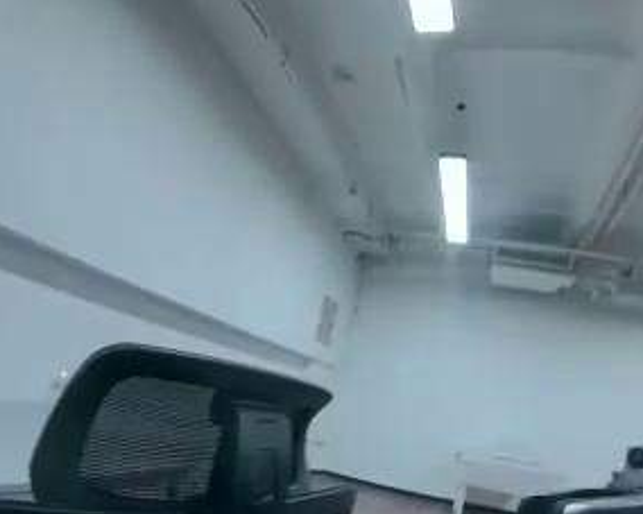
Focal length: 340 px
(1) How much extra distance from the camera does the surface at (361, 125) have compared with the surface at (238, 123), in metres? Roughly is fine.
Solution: 0.4 metres
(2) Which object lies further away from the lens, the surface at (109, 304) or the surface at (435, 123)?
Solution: the surface at (435, 123)
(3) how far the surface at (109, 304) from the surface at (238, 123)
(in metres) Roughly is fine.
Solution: 1.4 metres
